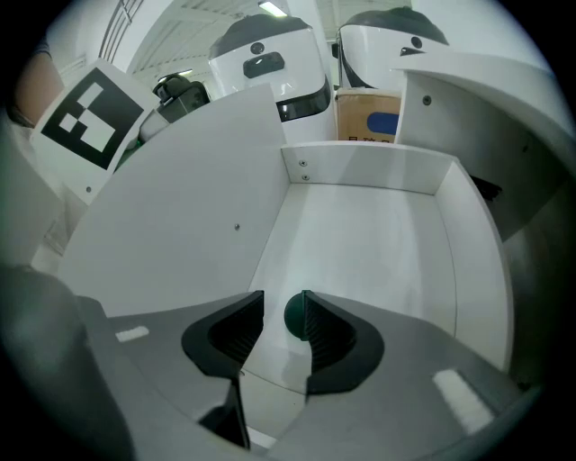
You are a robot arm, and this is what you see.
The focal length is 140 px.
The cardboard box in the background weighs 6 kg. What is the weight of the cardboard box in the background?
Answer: 6 kg
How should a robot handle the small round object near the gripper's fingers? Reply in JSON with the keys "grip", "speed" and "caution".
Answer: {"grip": "close both fingers gently around its middle", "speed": "slow", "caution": "it may roll away if pushed from one side"}
What distance separates the spot at column 368, row 172 from the surface at column 267, row 349 (millimetres)?
Answer: 297
Next: depth of the spot at column 368, row 172 minus depth of the surface at column 267, row 349. In millimetres, please.
Answer: 67
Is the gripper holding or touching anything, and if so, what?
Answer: Possibly a small dark green round object
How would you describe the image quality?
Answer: The view is a wide fisheye with dark corners, and it looks slightly soft and hazy.
